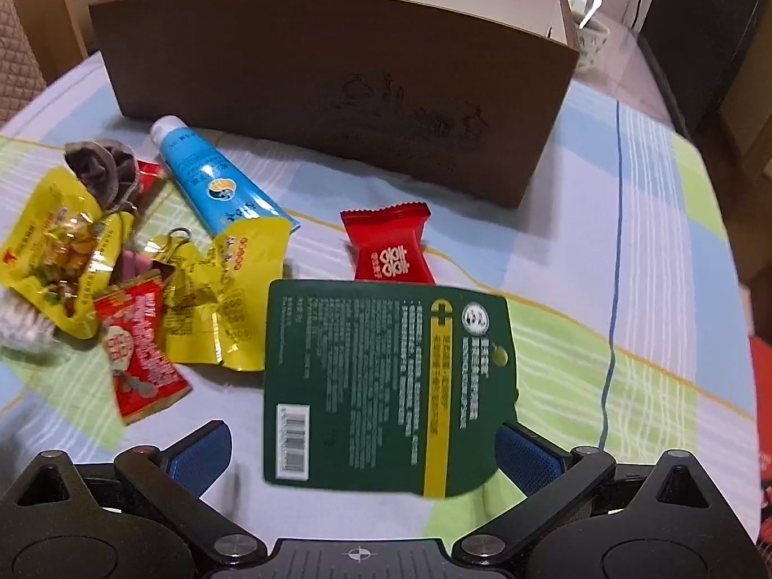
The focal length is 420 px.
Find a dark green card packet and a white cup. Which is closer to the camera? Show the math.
Dark green card packet: at (388, 384), depth ≈ 17.2 cm
White cup: at (594, 41), depth ≈ 33.5 cm
Depths: 17.2 < 33.5
Closer: dark green card packet
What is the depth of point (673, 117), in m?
0.379
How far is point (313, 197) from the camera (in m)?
0.251
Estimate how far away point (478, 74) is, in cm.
18.4
